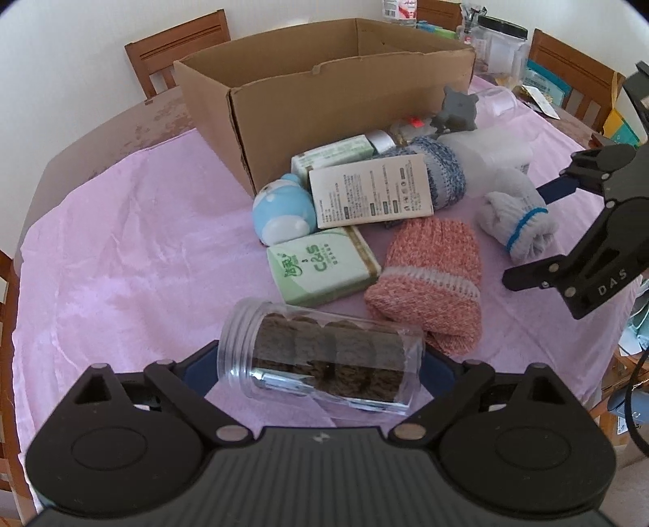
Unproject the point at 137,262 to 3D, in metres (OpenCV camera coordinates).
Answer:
(-0.156, -0.008, 0.219)

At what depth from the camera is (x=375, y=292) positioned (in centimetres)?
16.1

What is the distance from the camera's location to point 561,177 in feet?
0.623

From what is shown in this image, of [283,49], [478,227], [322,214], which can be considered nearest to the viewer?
[322,214]

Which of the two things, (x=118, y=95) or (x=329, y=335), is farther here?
(x=118, y=95)

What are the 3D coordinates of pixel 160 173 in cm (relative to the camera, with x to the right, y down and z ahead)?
(-18.7, -11.3, 29.9)

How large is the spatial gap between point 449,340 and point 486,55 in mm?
506

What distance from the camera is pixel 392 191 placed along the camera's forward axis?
185 millimetres

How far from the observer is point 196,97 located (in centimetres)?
25.4

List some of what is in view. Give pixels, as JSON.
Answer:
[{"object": "clear jar", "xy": [321, 361]}]

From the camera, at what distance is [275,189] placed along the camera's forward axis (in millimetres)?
195

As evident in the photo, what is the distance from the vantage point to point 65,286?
210 millimetres

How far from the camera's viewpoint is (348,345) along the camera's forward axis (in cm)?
12.2

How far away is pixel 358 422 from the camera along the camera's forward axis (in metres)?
0.146

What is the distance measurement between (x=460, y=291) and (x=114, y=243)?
0.287m

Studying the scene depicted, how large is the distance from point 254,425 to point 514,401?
0.433 feet

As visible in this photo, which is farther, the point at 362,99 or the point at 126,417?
the point at 362,99

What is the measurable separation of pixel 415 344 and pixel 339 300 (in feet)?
0.245
